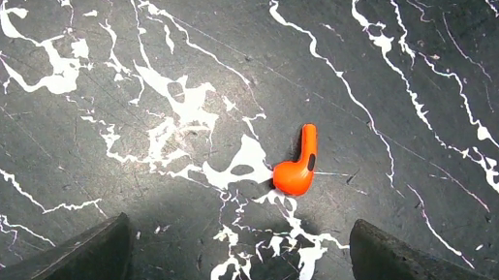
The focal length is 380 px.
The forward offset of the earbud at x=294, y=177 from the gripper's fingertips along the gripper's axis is 2.0 cm.
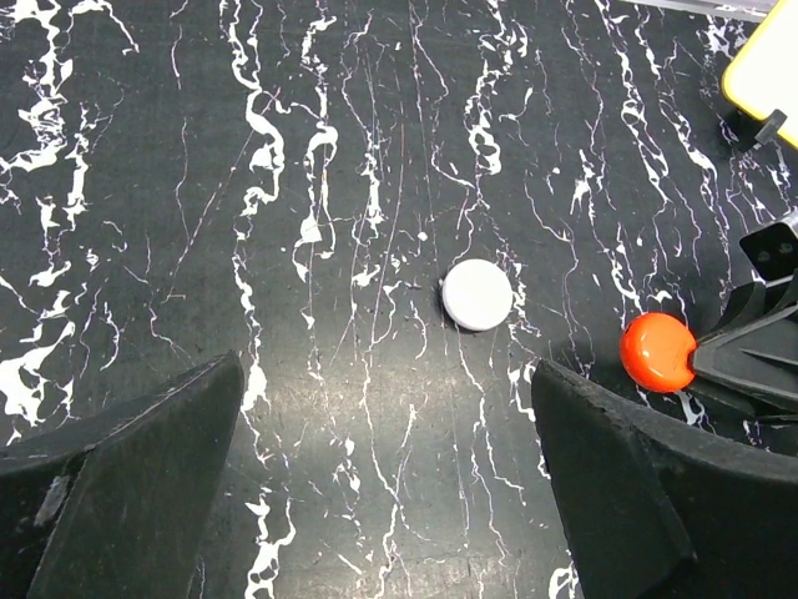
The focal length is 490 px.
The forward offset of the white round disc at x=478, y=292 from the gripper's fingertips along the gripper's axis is 13.6 cm.
